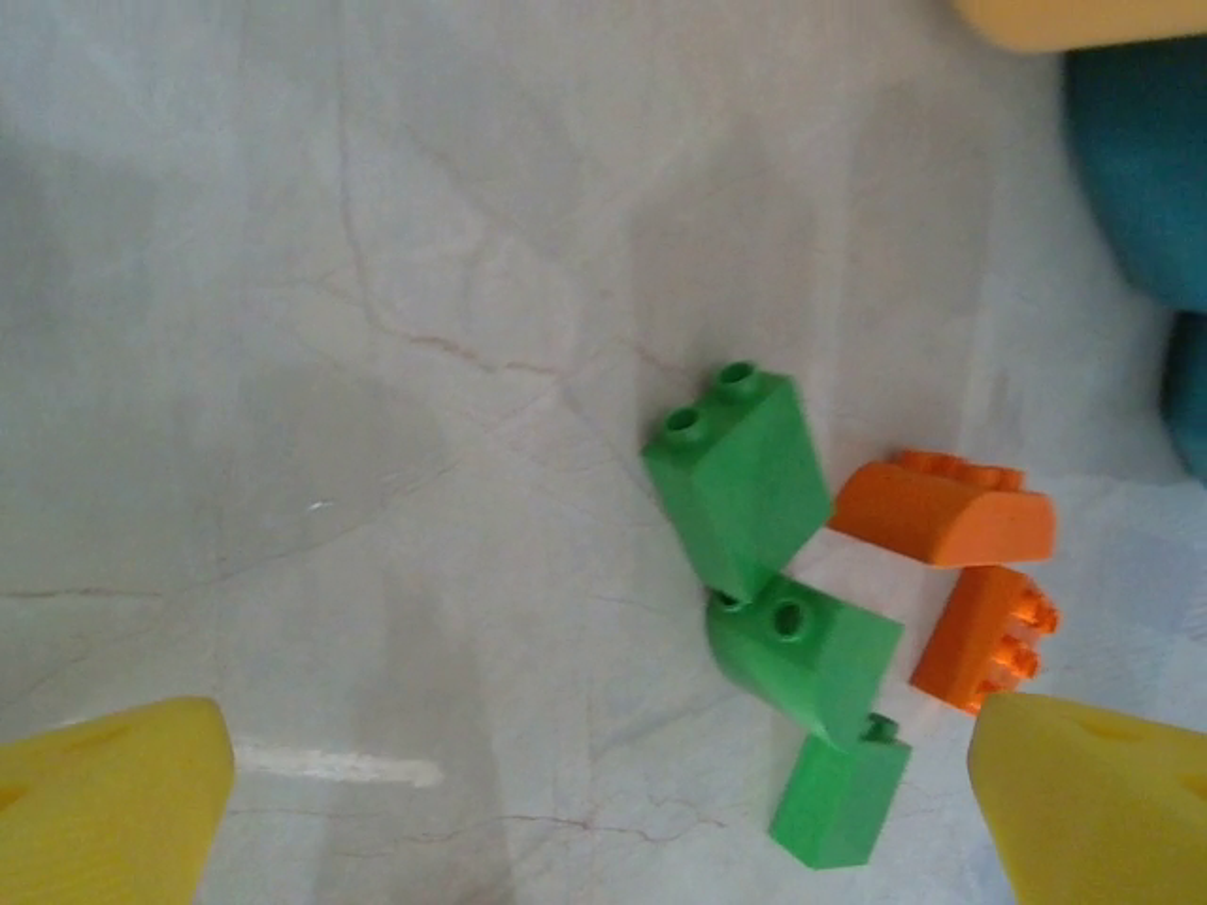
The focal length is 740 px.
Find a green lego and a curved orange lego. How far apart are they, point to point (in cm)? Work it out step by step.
Green lego: at (730, 460), depth ≈ 14.4 cm
Curved orange lego: at (940, 510), depth ≈ 17.3 cm
Gap across the image ≈ 5.6 cm
Depth gap = 17.3 - 14.4 = 2.9 cm
Distance = √(gap across the image² + depth gap²) = √(5.6² + 2.9²) = 6.3 cm
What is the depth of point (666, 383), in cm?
15.0
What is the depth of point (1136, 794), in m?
0.066
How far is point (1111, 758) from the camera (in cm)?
7.1
